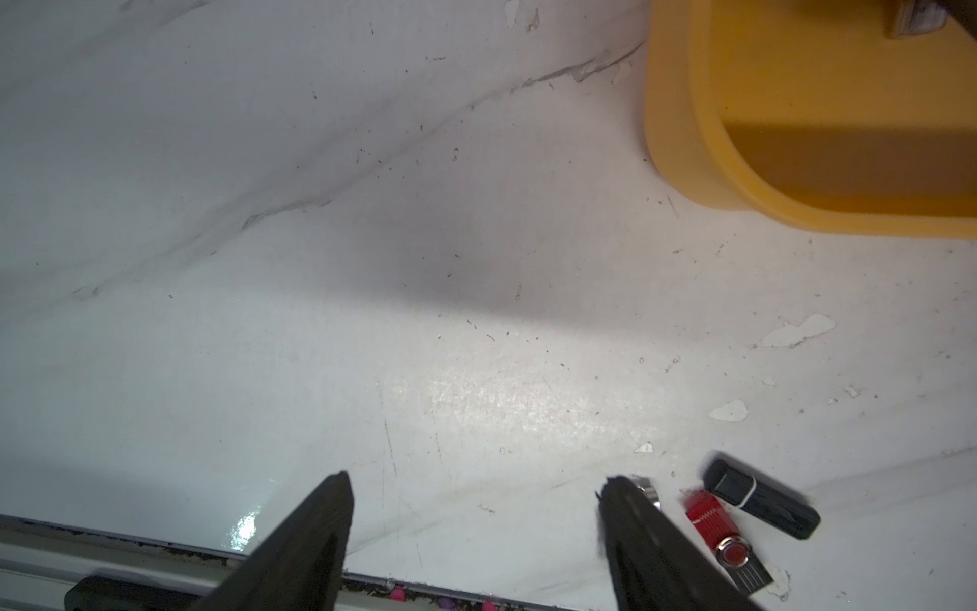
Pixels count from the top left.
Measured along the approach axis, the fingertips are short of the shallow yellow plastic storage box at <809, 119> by 0.10 m.
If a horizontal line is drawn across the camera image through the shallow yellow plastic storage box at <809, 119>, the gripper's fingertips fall below it.
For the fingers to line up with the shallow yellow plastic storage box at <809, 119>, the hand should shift 0.14 m right.
